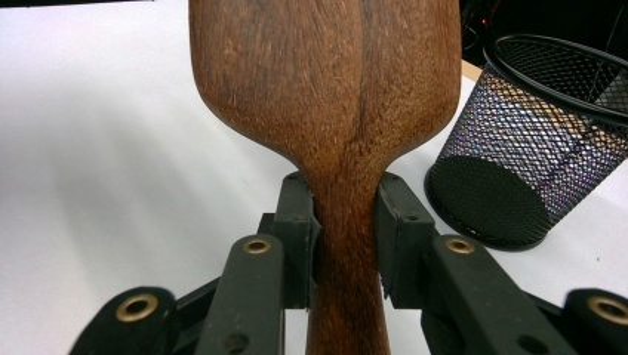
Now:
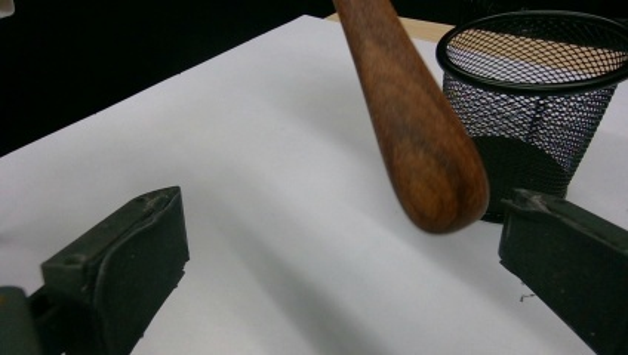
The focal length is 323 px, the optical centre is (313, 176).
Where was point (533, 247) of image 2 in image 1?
on the gripper
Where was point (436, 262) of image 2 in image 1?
hidden
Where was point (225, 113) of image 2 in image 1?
hidden
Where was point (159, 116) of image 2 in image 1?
[120, 38]
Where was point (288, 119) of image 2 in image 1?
hidden
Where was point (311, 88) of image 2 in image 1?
hidden
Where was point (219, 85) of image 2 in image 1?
hidden
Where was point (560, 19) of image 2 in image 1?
[600, 61]
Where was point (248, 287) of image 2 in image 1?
[204, 260]
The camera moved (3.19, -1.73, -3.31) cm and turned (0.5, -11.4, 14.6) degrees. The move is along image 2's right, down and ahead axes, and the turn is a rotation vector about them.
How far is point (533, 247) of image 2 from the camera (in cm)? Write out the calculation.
Match in image 1: it moves with the camera, so can't triangulate
Depth ≈ 7.2 cm
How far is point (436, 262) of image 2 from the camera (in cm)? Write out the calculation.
Match in image 1: hidden, so can't triangulate
Depth ≈ 19.1 cm
